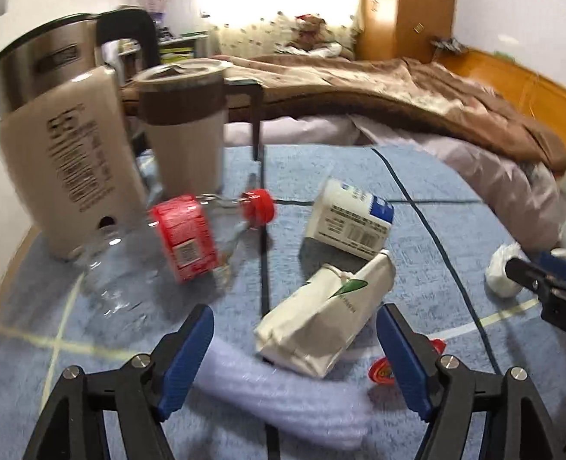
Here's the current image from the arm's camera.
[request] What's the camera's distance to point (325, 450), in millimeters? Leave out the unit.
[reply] 105
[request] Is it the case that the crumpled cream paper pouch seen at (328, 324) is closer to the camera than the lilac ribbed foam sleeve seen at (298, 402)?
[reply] No
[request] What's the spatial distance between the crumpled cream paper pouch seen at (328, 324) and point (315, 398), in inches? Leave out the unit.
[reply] 1.5
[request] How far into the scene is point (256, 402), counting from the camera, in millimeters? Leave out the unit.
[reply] 105
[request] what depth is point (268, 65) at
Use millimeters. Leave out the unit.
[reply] 1173
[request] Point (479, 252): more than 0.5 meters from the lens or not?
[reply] No
